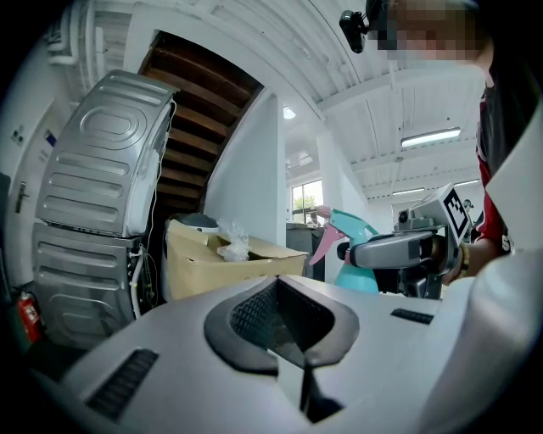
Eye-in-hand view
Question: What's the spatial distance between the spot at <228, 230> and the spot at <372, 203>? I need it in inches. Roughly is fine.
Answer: 273 in

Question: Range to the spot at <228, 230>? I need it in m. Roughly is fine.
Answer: 0.54 m

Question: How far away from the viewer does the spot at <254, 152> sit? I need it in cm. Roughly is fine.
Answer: 121 cm

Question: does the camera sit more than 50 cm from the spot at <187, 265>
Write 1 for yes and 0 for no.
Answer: 0

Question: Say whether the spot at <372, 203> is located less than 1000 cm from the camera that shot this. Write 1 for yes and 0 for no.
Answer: 1

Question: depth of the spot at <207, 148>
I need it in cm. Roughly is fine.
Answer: 142 cm

